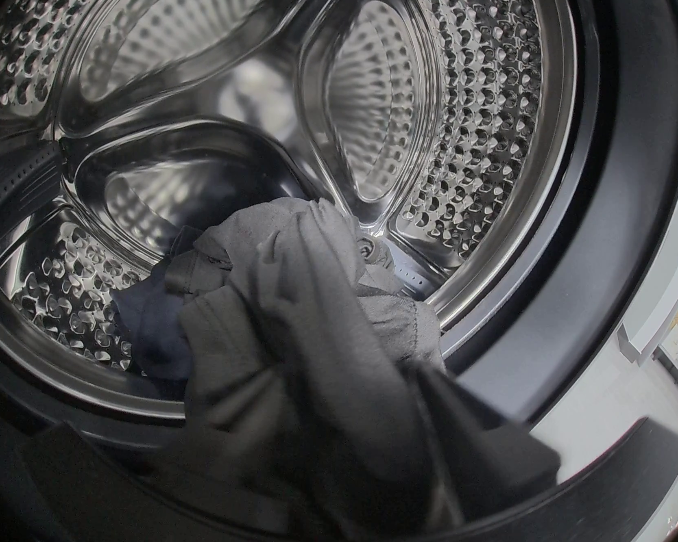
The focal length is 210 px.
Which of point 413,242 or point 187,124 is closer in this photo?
point 187,124

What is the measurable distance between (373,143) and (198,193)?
0.246m

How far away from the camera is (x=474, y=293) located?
11.9cm

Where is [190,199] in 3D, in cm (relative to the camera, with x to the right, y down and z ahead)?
(-18.3, -8.5, 22.0)

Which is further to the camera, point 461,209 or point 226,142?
point 461,209

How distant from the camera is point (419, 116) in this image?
10.17 inches

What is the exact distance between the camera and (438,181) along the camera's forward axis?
0.270 metres

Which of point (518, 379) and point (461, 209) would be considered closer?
point (518, 379)

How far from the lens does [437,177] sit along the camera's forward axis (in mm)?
271

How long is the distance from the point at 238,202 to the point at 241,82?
0.142m

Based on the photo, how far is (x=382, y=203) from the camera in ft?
1.086

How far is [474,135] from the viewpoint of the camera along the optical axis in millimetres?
203

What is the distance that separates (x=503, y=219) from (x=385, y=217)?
225 millimetres

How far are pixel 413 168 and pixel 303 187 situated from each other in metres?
0.179

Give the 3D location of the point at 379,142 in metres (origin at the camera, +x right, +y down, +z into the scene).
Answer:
(0.058, -0.191, 0.277)

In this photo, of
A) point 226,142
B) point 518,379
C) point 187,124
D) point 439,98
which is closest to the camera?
point 518,379

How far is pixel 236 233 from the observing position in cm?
15.8

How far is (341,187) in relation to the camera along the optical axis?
0.909 ft

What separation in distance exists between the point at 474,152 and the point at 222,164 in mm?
309

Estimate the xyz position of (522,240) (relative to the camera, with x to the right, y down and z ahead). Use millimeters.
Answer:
(115, -17, 103)

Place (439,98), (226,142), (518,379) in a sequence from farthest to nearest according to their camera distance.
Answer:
(439,98), (226,142), (518,379)

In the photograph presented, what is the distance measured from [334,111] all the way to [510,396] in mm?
296

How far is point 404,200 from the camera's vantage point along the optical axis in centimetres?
32.0
